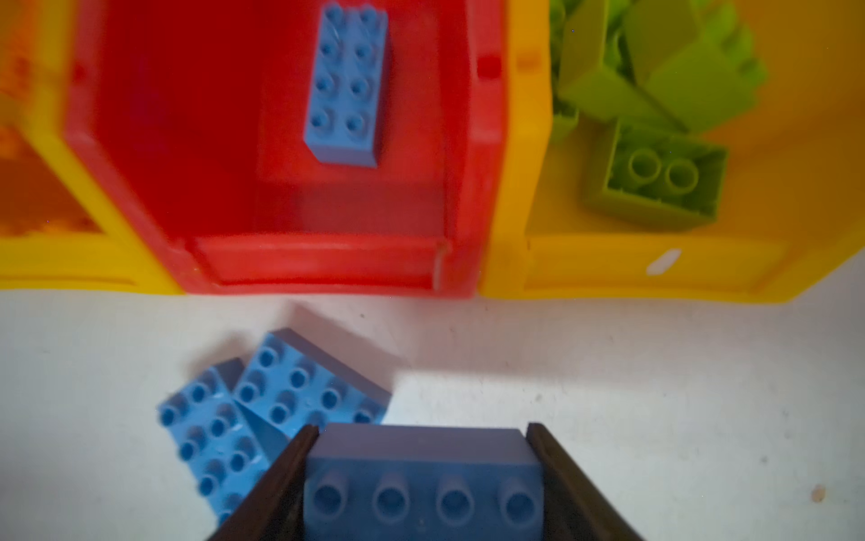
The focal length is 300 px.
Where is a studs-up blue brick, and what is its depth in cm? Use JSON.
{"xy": [352, 51], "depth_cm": 14.1}
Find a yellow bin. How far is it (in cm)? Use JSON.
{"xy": [548, 246], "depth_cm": 11.0}
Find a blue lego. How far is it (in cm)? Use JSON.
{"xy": [229, 446], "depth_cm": 13.1}
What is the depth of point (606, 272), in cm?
11.8
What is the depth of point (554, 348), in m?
0.150
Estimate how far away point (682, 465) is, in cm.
14.4
